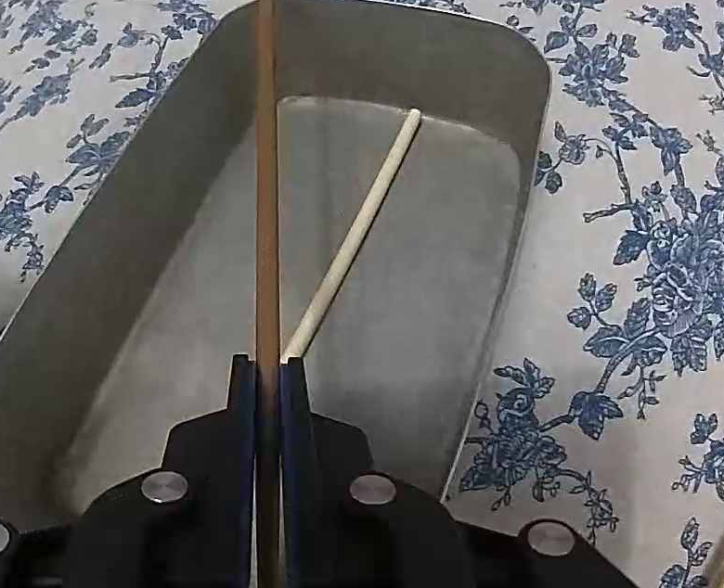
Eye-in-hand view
depth from camera for the surface at (478,422)
I need it in millimeters. Roughly is fine.
about 173 mm
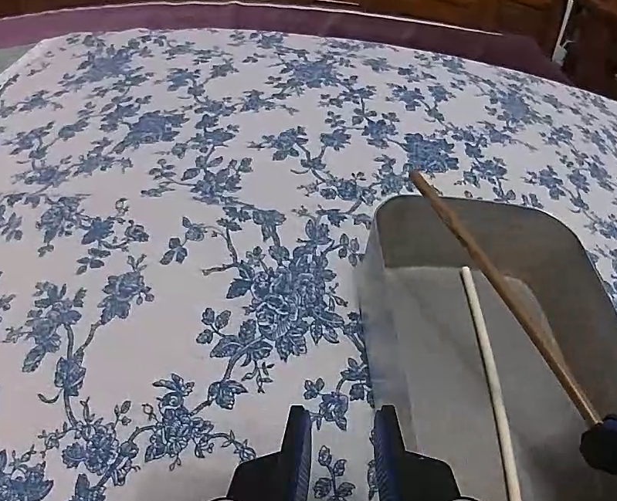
depth from camera for the surface at (277,309)
I need it in millimeters. Roughly is fine.
about 252 mm
